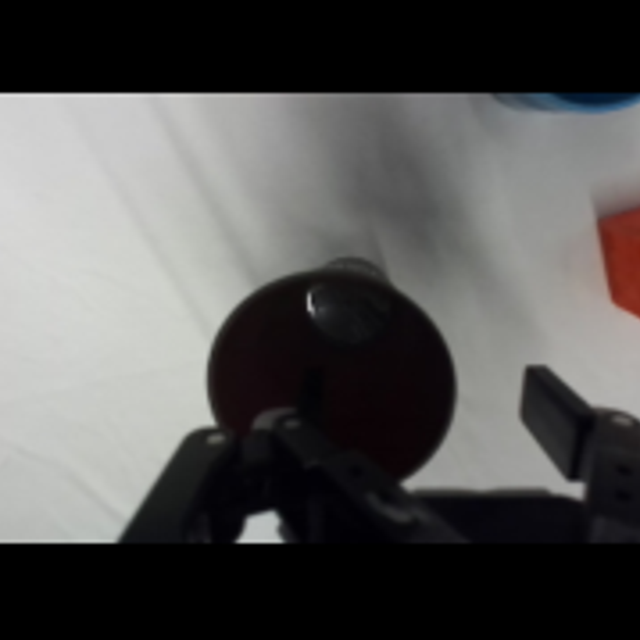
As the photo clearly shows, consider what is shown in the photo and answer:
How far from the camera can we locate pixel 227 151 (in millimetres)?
259

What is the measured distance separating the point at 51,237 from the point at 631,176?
0.35m

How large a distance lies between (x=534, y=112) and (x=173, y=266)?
23.1 cm

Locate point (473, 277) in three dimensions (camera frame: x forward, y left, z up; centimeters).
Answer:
(25.8, -9.4, 2.6)

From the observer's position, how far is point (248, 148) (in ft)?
0.84

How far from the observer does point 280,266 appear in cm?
27.4

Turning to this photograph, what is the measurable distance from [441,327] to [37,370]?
28.5 centimetres

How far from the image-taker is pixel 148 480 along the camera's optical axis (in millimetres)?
340

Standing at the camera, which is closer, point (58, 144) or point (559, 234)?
point (559, 234)

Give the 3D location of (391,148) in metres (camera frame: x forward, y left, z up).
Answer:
(0.244, -0.041, 0.098)

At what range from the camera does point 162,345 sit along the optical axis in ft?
0.99

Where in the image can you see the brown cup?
(327, 373)

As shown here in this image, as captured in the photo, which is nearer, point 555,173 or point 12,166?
point 555,173

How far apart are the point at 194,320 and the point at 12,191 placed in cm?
13.6

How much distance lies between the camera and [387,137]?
242 millimetres

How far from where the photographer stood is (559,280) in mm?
250

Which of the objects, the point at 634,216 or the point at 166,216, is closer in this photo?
the point at 634,216

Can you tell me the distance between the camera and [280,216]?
26.5 centimetres
